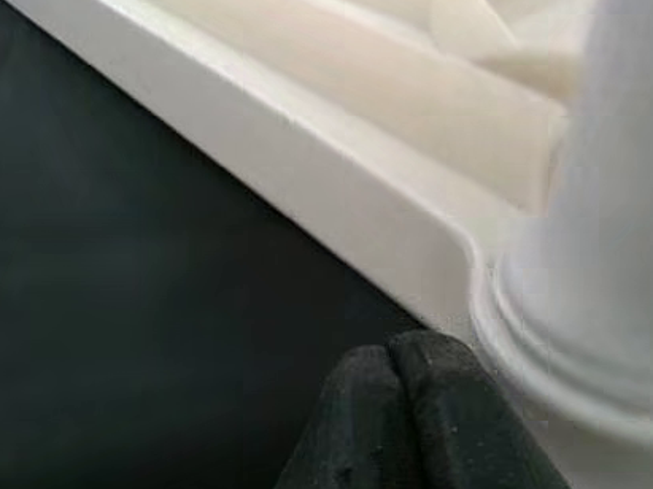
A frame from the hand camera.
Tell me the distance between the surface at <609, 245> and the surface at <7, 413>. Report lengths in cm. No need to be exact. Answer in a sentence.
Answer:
The surface at <609, 245> and the surface at <7, 413> are 17 centimeters apart.
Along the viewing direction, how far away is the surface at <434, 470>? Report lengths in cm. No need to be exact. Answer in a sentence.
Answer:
By my estimate, the surface at <434, 470> is 6 centimeters from the camera.
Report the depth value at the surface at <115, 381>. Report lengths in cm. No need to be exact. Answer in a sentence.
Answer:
Seen from the camera, the surface at <115, 381> lies at a depth of 19 centimeters.
